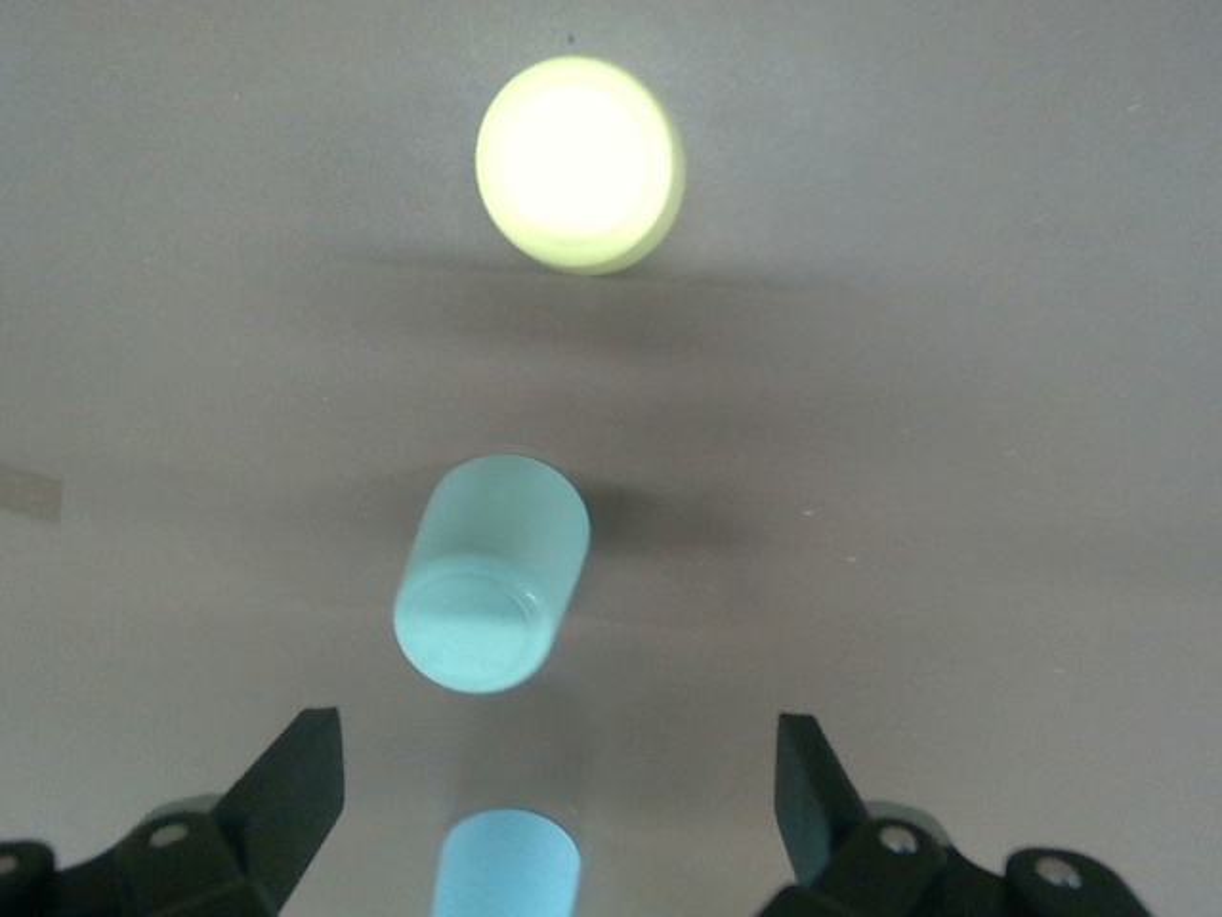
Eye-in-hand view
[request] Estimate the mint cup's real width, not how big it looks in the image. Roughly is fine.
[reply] 0.06 m
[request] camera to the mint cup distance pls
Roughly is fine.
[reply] 0.25 m
